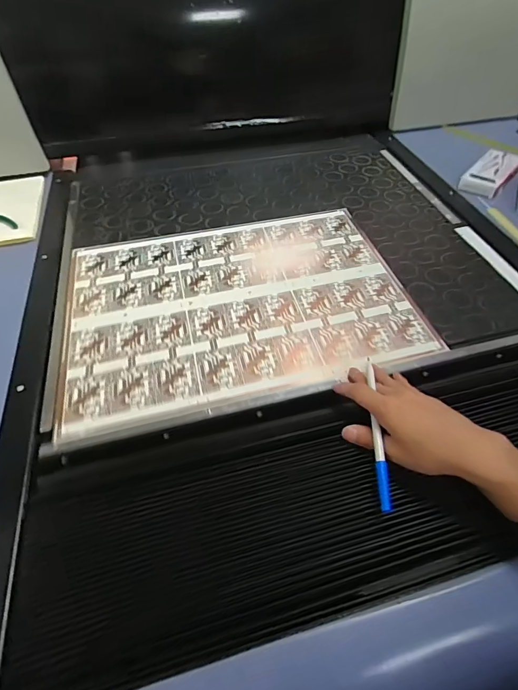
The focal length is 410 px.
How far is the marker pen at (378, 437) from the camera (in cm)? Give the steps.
Edges: (370, 360), (387, 514)
Real size across the line of sight ≈ 16.5 cm
Size in the image = sqrt((387 - 370)^2 + (514 - 360)^2) = 155 px
Depth = focal length * real size / size in the image = 410 * 16.5 / 155 = 43.6 cm
